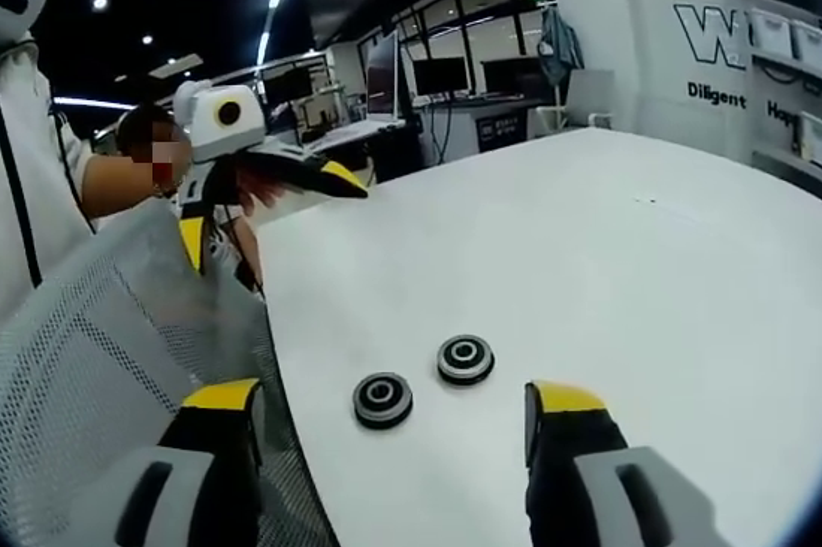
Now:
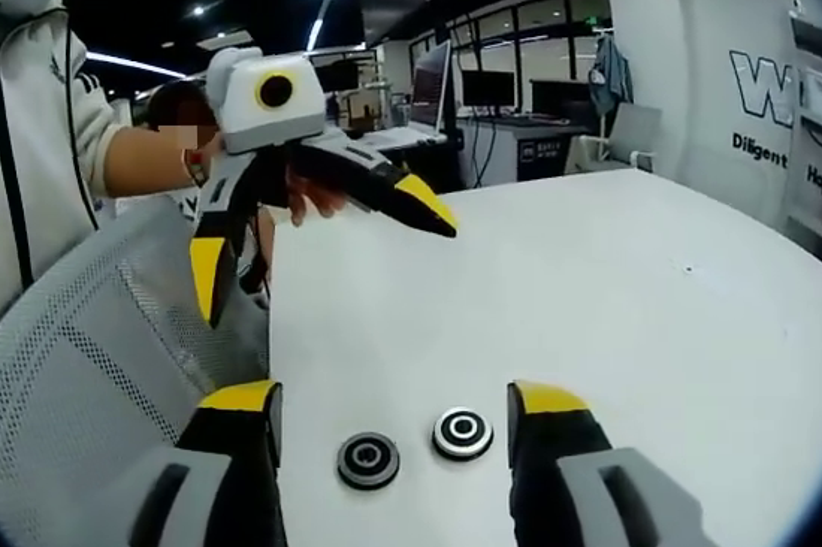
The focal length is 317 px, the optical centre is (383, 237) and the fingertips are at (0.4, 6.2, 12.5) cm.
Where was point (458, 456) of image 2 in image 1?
[463, 379]
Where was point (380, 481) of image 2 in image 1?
[395, 416]
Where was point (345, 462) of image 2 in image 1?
[361, 402]
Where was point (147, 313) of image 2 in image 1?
[150, 303]
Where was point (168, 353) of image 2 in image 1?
[173, 338]
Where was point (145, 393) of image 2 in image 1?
[153, 379]
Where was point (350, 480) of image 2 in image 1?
[366, 419]
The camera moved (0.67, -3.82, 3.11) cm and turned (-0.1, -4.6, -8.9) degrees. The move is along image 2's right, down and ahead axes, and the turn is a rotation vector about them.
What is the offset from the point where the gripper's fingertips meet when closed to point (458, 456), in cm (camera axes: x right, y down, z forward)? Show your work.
Same point in image 1: (463, 379)
Lens distortion: too large to triangulate
Depth by eye ≈ 17.5 cm
Right of the camera ≈ 5.1 cm
Down from the camera ≈ 15.0 cm
Offset = (right, down, depth) - fingertips = (5.1, 15.0, 17.5) - (0.4, 6.2, 12.5) = (4.7, 8.8, 5.0) cm
Between the fingers? no
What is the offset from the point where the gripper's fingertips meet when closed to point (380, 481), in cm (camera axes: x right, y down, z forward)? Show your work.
Same point in image 1: (395, 416)
Lens distortion: too large to triangulate
Depth by eye ≈ 16.2 cm
Right of the camera ≈ -0.2 cm
Down from the camera ≈ 16.0 cm
Offset = (right, down, depth) - fingertips = (-0.2, 16.0, 16.2) - (0.4, 6.2, 12.5) = (-0.6, 9.8, 3.7) cm
Between the fingers? no
